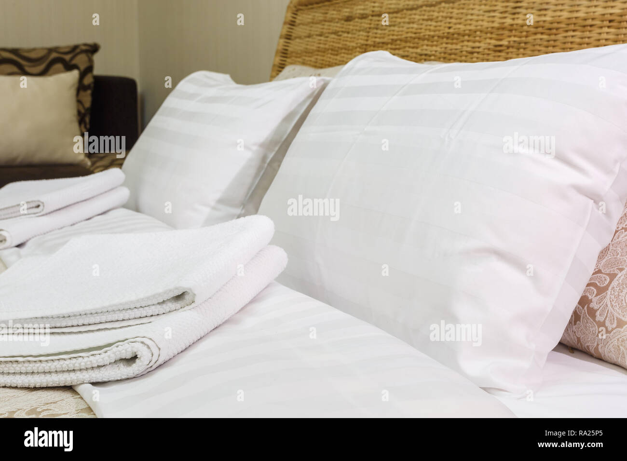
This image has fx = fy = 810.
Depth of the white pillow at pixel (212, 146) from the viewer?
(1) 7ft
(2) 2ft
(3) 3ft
(1)
